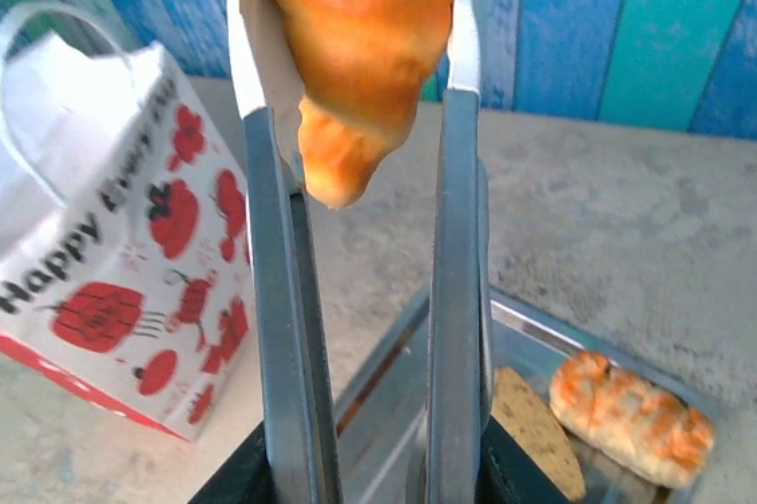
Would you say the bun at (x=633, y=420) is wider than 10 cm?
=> no
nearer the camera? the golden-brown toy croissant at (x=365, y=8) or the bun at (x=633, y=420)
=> golden-brown toy croissant
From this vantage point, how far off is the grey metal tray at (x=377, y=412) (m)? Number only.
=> 0.450
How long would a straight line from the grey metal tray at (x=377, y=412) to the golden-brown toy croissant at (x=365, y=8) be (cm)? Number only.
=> 37.0
